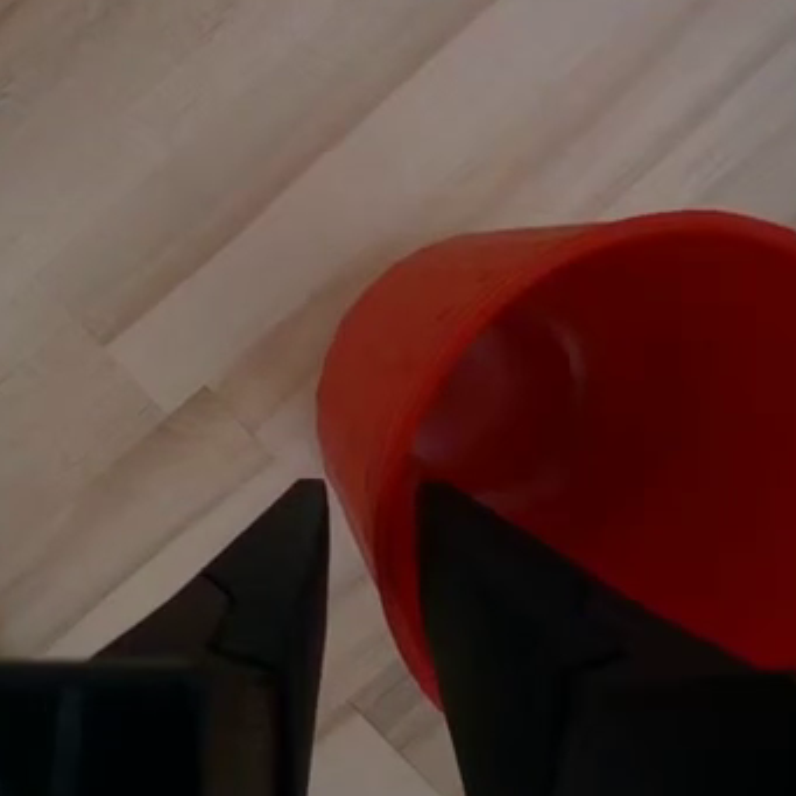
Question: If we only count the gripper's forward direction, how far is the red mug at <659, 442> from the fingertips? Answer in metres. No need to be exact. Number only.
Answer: 0.05

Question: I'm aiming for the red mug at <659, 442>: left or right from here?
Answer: right

